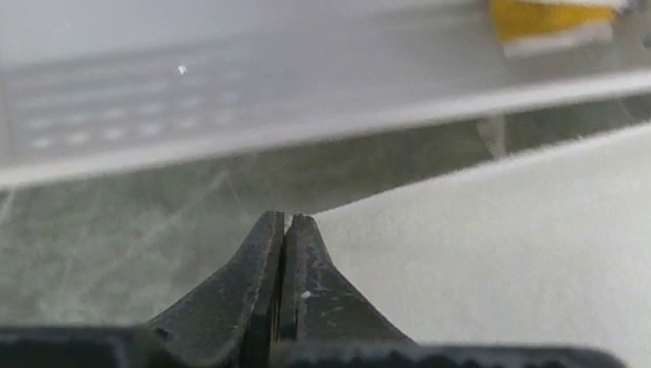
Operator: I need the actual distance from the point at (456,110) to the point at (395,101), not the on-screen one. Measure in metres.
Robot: 0.082 m.
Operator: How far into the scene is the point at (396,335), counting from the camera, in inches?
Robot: 3.2 in.
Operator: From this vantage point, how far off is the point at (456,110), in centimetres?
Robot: 17.6 cm.
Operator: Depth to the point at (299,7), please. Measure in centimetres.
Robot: 25.3 cm.
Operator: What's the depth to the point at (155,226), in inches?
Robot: 10.1 in.
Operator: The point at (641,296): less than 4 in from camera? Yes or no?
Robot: No.
